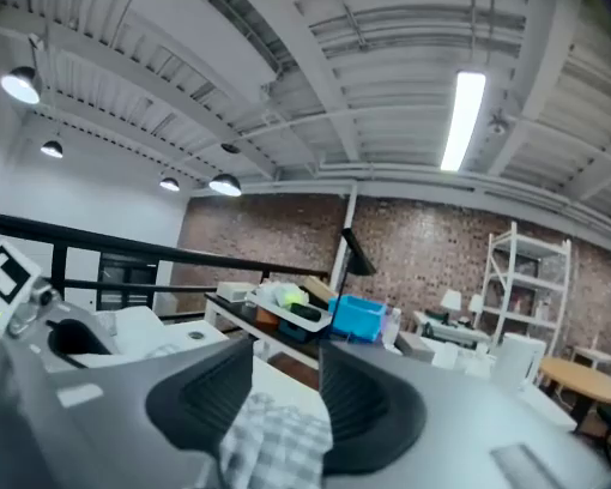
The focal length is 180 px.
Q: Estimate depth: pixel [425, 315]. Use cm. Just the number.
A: 189.2
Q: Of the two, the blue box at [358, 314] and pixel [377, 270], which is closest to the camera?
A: blue box at [358, 314]
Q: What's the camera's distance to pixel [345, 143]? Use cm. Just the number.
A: 224.3
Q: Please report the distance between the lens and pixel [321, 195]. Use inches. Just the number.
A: 130.8
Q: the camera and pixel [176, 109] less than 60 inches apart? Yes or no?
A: no
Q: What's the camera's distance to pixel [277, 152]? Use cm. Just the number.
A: 330.7
